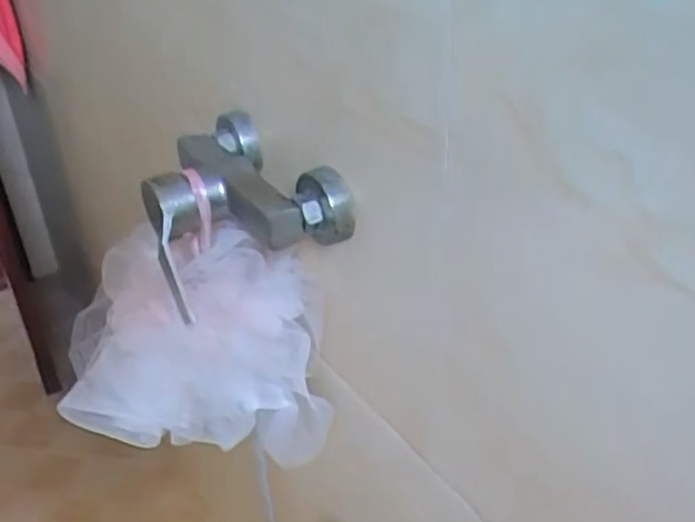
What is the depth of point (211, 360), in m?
0.537
